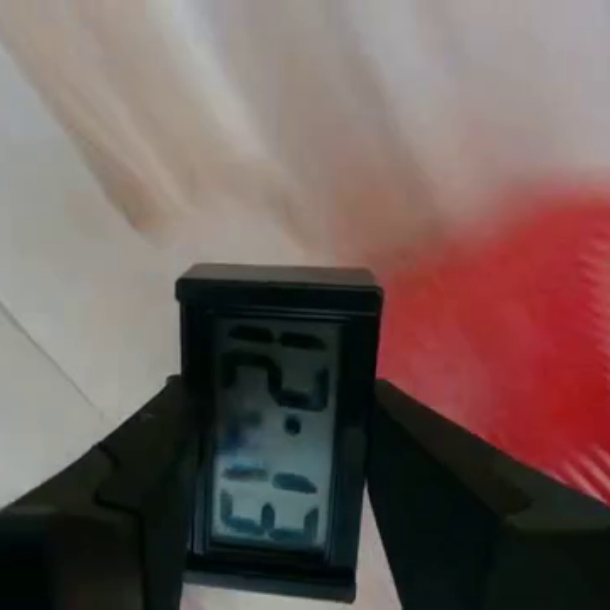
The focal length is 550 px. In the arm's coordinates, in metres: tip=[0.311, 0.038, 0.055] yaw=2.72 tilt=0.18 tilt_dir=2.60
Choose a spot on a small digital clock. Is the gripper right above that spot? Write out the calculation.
Small digital clock: pixel (277, 431)
Spot straight below the gripper: (282, 403)
Error right in the image ≈ -0.004 m
Error up in the image ≈ 0.002 m
Image right, in the arm's axes = (cos(yaw), sin(yaw)) = (cos(2.72), sin(2.72)) = (-0.912, 0.409)
Image up, in the arm's axes = (-sin(yaw), cos(yaw)) = (-0.409, -0.912)
Move = error right * image right + error up * image up = -0.004 * (-0.912, 0.409) + 0.002 * (-0.409, -0.912) = (0.003, -0.003) m
Goal = tip + move = (0.311, 0.038) + (0.003, -0.003) = (0.314, 0.035) m
Distance to move = sqrt(0.003^2 + (-0.003)^2) = 0.004 m
Lined up (within 0.02 m)? 0.004 < 0.02, so yes
